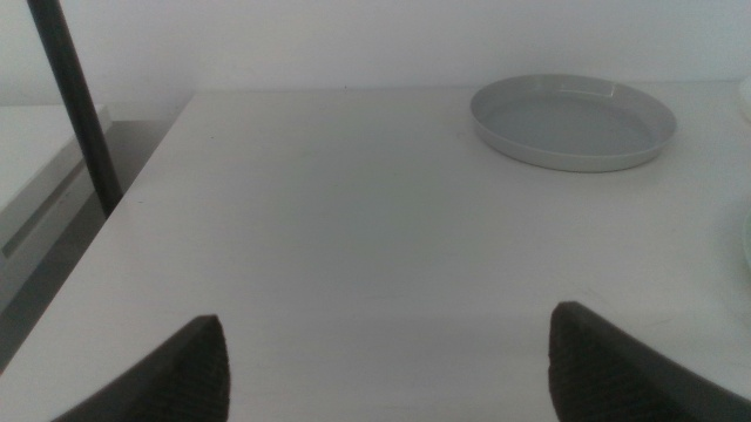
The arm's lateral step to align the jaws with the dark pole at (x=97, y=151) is 22.4 centimeters to the left.
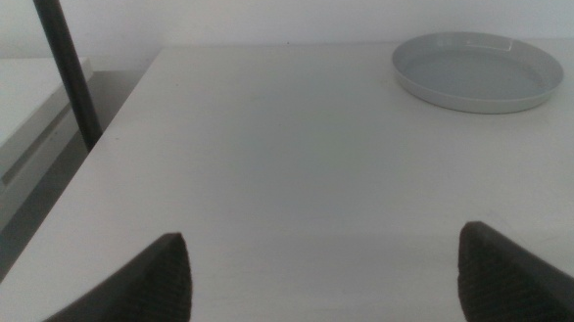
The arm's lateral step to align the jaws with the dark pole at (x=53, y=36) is 22.6 centimeters to the left.
